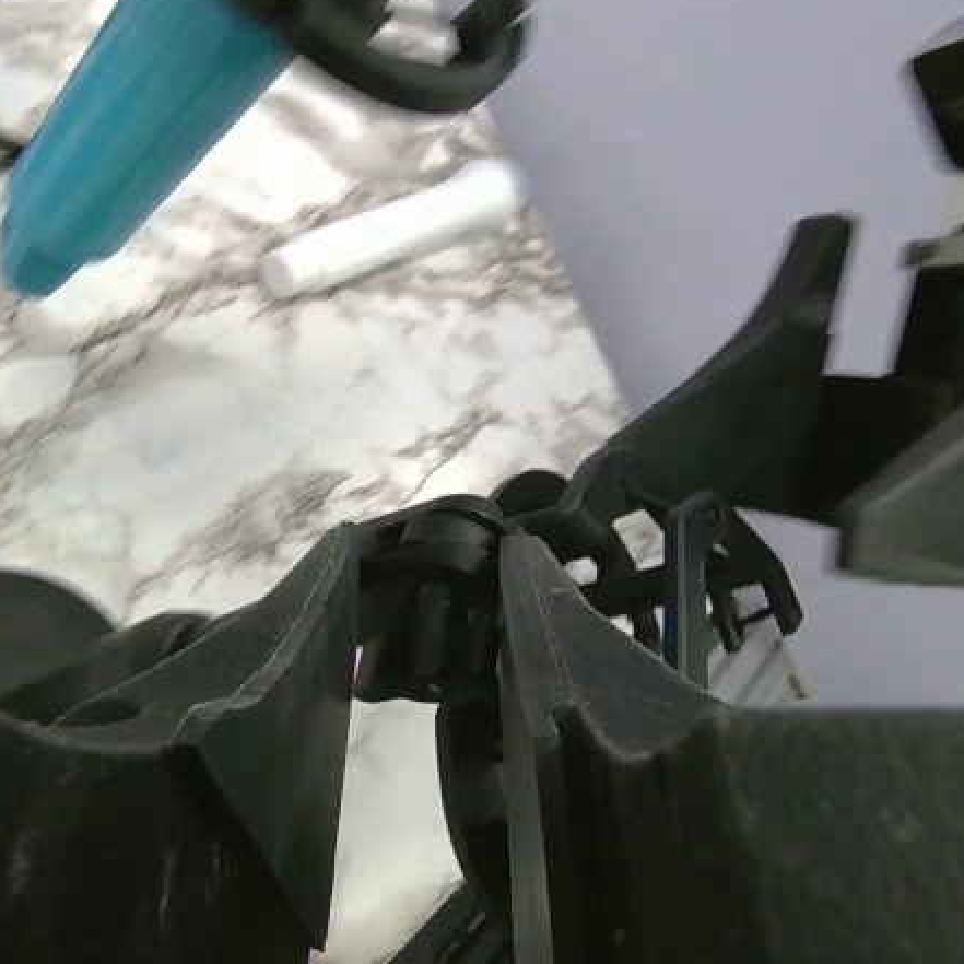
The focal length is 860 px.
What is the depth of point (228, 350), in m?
0.429
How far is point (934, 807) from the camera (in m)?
0.031
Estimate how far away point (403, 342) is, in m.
0.523
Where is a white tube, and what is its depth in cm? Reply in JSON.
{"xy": [464, 208], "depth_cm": 56.2}
